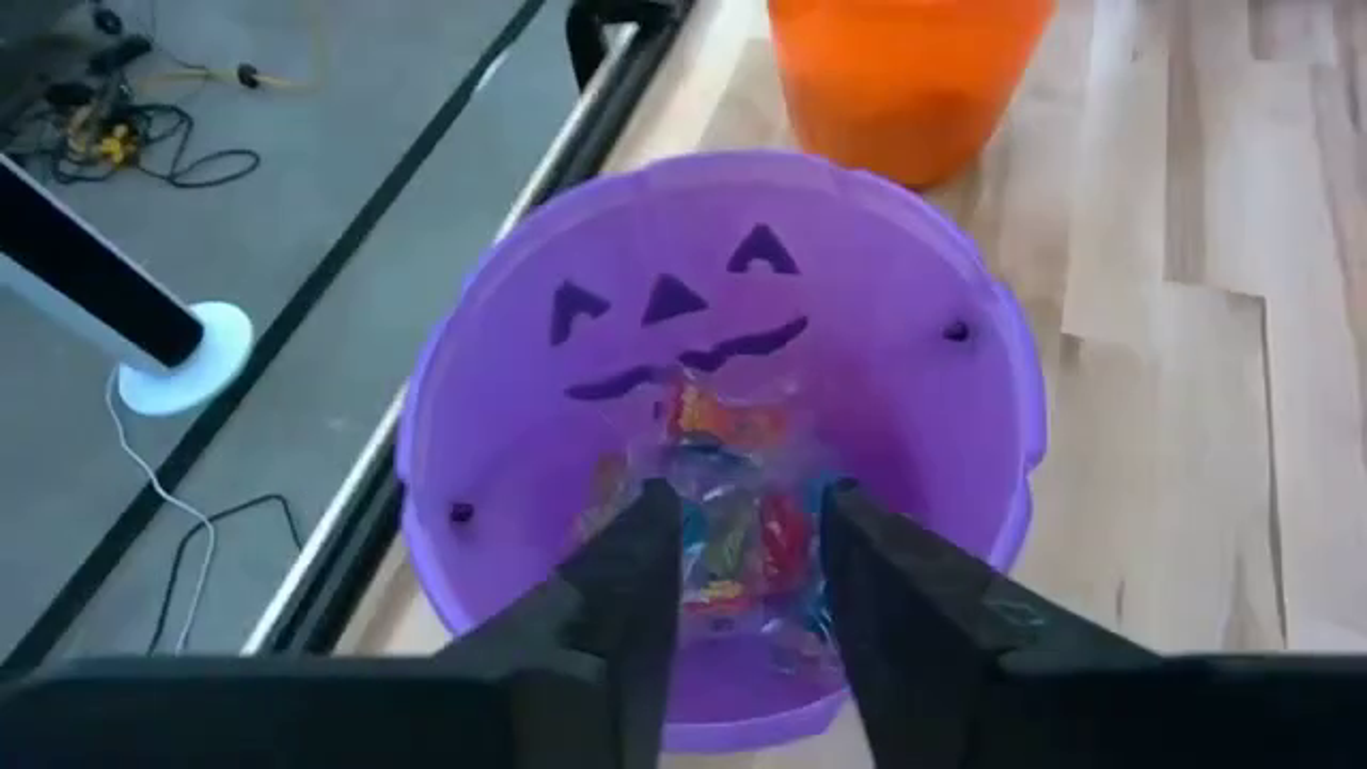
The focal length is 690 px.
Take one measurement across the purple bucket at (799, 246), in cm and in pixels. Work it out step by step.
Real span ≈ 17.0 cm
Edges: (403, 415), (1029, 341)
Span in the image = sqrt((1029 - 403)^2 + (415 - 341)^2) = 630 px
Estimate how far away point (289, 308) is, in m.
1.59
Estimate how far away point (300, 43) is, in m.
2.19
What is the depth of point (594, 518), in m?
0.29
